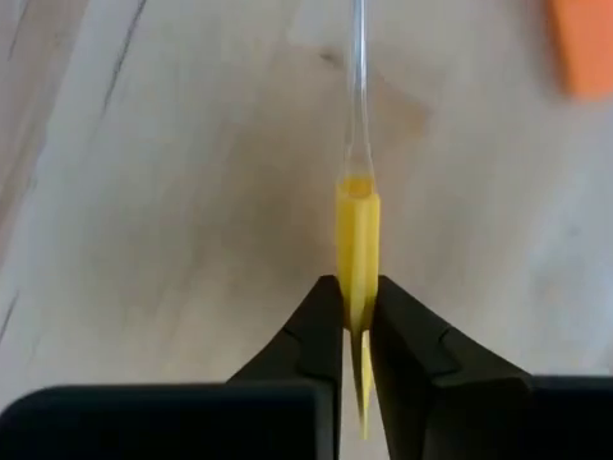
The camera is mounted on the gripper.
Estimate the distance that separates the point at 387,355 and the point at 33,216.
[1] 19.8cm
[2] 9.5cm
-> 2
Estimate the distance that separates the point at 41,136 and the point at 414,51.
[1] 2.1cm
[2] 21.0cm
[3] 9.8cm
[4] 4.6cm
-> 3
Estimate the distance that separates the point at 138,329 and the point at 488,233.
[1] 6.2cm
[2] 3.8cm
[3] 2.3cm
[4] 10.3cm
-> 4
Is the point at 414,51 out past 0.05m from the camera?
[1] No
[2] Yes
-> 2
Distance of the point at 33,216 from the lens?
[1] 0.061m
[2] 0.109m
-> 2
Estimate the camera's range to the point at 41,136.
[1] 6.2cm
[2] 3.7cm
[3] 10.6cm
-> 3
